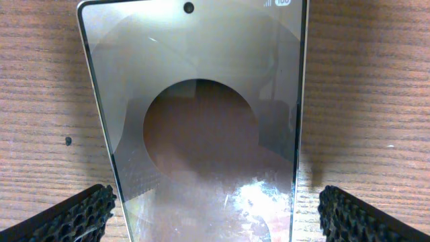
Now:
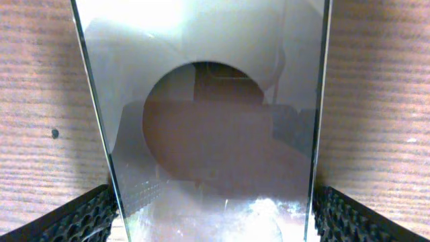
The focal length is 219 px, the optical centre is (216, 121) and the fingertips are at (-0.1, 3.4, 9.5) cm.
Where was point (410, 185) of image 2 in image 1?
[390, 186]
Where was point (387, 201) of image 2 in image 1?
[370, 200]
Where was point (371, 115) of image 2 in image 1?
[353, 124]
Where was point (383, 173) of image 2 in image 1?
[366, 175]
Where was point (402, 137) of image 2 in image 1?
[381, 143]
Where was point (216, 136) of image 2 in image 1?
[213, 143]
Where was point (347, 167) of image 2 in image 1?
[333, 170]
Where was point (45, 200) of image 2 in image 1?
[57, 201]
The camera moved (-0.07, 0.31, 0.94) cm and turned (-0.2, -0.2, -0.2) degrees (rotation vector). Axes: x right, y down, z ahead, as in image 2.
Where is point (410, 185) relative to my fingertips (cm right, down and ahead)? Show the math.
In image 1: (390, 186)
Lens distortion: small
Corrected for the turn = (390, 186) rotated by (0.2, 0.2, 0.2) degrees = (391, 186)
Shift in x = 391 − 410 = -19 px
Pixels from centre = 391 − 216 = 175 px
Depth = (focal length × move right − pixels from centre × move ahead) ÷ shift = (219 × (-0.07) − 175 × 0.94) ÷ (-19) = (-15.33 − 164.5) ÷ (-19) = -179.83 ÷ (-19) = 9.5 cm
Right of the camera = (x − centre x) × depth ÷ focal length = (410 − 216) × 9.5 ÷ 219 = 8.4 cm
Down from the camera = (y − centre y) × depth ÷ focal length = (185 − 121) × 9.5 ÷ 219 = 2.8 cm
Offset = (right, down, depth) − fingertips = (8.4, 2.8, 9.5) − (-0.1, 3.4, 9.5) = (8.5, -0.6, 0.0) cm
Would closing now pinch that exact spot? no
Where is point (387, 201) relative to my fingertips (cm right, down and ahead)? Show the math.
In image 1: (370, 200)
Lens distortion: small
Corrected for the turn = (370, 200) rotated by (0.2, 0.2, 0.2) degrees = (371, 200)
Shift in x = 371 − 387 = -16 px
Pixels from centre = 371 − 216 = 155 px
Depth = (focal length × move right − pixels from centre × move ahead) ÷ shift = (219 × (-0.07) − 155 × 0.94) ÷ (-16) = (-15.33 − 145.7) ÷ (-16) = -161.03 ÷ (-16) = 10.1 cm
Right of the camera = (x − centre x) × depth ÷ focal length = (387 − 216) × 10.1 ÷ 219 = 7.9 cm
Down from the camera = (y − centre y) × depth ÷ focal length = (201 − 121) × 10.1 ÷ 219 = 3.7 cm
Offset = (right, down, depth) − fingertips = (7.9, 3.7, 10.1) − (-0.1, 3.4, 9.5) = (8.0, 0.3, 0.6) cm
Would closing now pinch that exact spot? no
